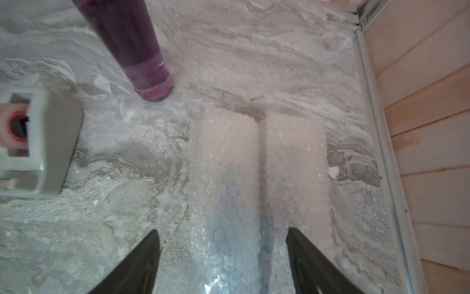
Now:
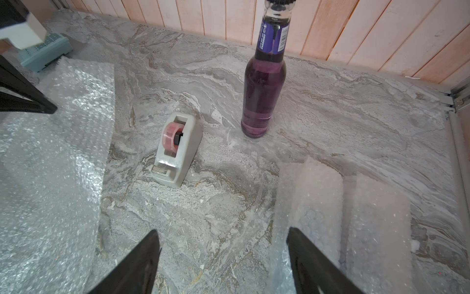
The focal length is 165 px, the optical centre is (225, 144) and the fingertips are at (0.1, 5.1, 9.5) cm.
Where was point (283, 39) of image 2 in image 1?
out of view
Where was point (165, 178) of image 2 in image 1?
[18, 191]
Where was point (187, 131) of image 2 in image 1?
[36, 112]
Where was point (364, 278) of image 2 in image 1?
[283, 230]
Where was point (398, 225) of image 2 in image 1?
[313, 158]
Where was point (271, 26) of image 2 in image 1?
out of view
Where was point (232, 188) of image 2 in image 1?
[137, 172]
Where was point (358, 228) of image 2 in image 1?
[273, 176]
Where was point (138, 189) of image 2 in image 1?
out of view
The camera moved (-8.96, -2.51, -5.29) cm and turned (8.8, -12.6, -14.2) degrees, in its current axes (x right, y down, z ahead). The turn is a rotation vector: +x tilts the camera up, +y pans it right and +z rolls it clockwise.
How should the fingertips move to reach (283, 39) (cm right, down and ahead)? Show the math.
Match in image 1: out of view, so can't triangulate
Estimated depth ≈ 16.6 cm
Right of the camera ≈ 5.9 cm
Down from the camera ≈ -10.0 cm
From the fingertips = (right, down, depth) − fingertips = (5.9, -10.0, 16.6) − (0.1, 5.1, 9.5) = (5.8, -15.1, 7.1) cm
Between the fingers? no
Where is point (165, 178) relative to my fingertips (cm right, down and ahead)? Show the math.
Match in image 1: (18, 191)
Lens distortion: small
Corrected for the turn = (18, 191) rotated by (-8.8, 12.6, 14.2) degrees = (81, 167)
Parallax in x = 81 − 165 = -84 px
Pixels from centre = 81 − 225 = -144 px
Depth = (focal length × move right − pixels from centre × move ahead) ÷ parallax = (165 × (-8.96) − (-144) × (-5.29)) ÷ (-84) = (-1478.4 − 761.76) ÷ (-84) = -2240.16 ÷ (-84) = 26.7 cm
Right of the camera ≈ -9.8 cm
Down from the camera ≈ 5.1 cm
From the fingertips = (right, down, depth) − fingertips = (-9.8, 5.1, 26.7) − (0.1, 5.1, 9.5) = (-9.9, 0.0, 17.2) cm
Between the fingers? no
